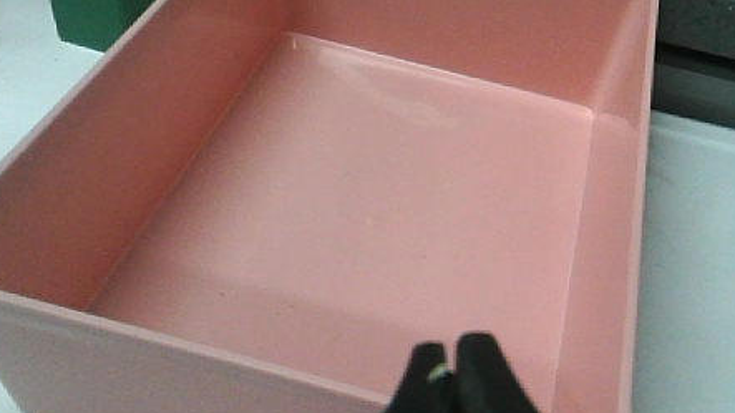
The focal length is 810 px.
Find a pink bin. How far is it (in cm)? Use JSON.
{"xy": [359, 146], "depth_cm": 48.2}
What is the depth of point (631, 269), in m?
0.318
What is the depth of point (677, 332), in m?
0.422
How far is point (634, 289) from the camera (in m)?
0.310
